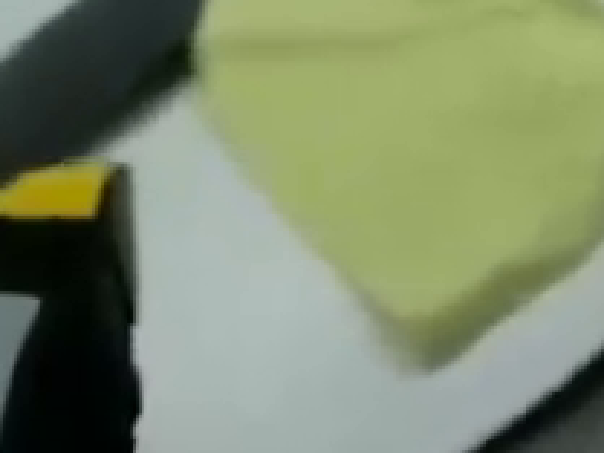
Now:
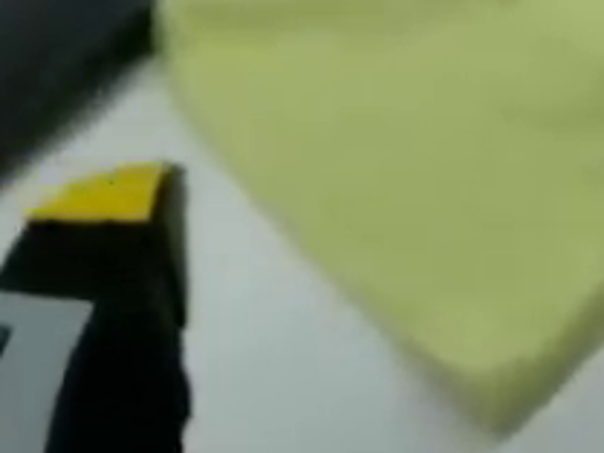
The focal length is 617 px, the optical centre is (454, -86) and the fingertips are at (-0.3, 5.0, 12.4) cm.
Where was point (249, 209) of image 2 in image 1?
[253, 192]
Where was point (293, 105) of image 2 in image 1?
[293, 115]
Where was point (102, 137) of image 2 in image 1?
[138, 141]
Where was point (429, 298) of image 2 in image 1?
[387, 262]
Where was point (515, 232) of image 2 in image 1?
[458, 213]
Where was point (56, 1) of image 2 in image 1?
[114, 38]
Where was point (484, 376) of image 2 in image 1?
[419, 323]
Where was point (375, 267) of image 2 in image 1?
[348, 238]
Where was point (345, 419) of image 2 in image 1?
[311, 350]
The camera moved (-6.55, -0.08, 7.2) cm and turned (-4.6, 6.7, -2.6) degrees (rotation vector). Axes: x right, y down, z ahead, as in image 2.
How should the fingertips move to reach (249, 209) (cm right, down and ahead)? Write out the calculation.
Same point in image 1: (253, 192)
Lens distortion: too large to triangulate
Depth by eye ~ 22.2 cm
Right of the camera ~ -8.4 cm
Down from the camera ~ 12.1 cm
Offset = (right, down, depth) - fingertips = (-8.4, 12.1, 22.2) - (-0.3, 5.0, 12.4) = (-8.1, 7.1, 9.8) cm
Would closing now pinch that exact spot? no
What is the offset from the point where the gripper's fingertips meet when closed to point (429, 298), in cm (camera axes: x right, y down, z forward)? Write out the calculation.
Same point in image 1: (387, 262)
Lens distortion: too large to triangulate
Depth by eye ~ 20.1 cm
Right of the camera ~ -1.0 cm
Down from the camera ~ 14.6 cm
Offset = (right, down, depth) - fingertips = (-1.0, 14.6, 20.1) - (-0.3, 5.0, 12.4) = (-0.7, 9.6, 7.7) cm
Would closing now pinch that exact spot? no
